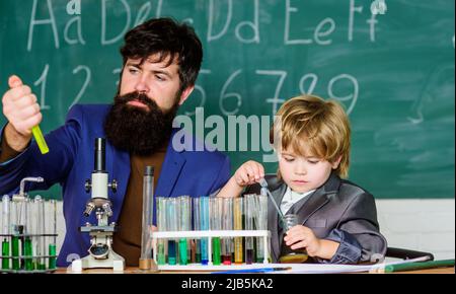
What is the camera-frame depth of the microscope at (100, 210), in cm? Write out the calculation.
Edge pixels: (96, 138), (99, 268)
Actual span across the line of sight ≈ 28.2 cm
Span in the image = sqrt((99 - 96)^2 + (268 - 138)^2) = 130 px
Focal length ≈ 1040 px
Distance from the camera = focal length * actual span / span in the image = 1040 * 28.2 / 130 = 225.6 cm
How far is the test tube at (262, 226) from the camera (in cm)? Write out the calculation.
Edge pixels: (261, 194), (262, 262)
Actual span across the line of sight ≈ 14.7 cm
Span in the image = sqrt((262 - 261)^2 + (262 - 194)^2) = 68 px
Distance from the camera = focal length * actual span / span in the image = 1040 * 14.7 / 68 = 224.8 cm
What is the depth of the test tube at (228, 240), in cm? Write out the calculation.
Edge pixels: (227, 198), (227, 264)
Actual span across the line of sight ≈ 14.3 cm
Span in the image = 264 - 198 = 66 px
Distance from the camera = focal length * actual span / span in the image = 1040 * 14.3 / 66 = 225.3 cm
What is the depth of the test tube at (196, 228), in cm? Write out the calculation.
Edge pixels: (195, 197), (195, 261)
Actual span across the line of sight ≈ 14.0 cm
Span in the image = 261 - 197 = 64 px
Distance from the camera = focal length * actual span / span in the image = 1040 * 14.0 / 64 = 227.5 cm
